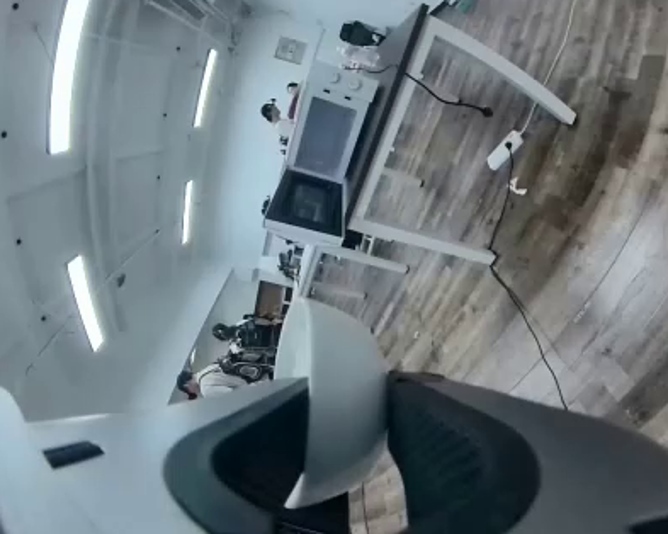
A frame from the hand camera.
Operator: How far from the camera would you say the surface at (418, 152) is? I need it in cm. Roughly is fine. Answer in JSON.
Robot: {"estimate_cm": 210}
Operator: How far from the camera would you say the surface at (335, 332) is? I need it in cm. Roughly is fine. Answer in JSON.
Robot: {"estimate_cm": 11}
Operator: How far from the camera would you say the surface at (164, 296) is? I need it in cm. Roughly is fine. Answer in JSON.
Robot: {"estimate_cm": 441}
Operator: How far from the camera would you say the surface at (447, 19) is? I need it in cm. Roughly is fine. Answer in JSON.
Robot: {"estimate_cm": 189}
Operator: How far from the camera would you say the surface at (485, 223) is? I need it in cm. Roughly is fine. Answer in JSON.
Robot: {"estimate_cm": 118}
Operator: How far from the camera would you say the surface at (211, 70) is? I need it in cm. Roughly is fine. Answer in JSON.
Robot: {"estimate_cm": 312}
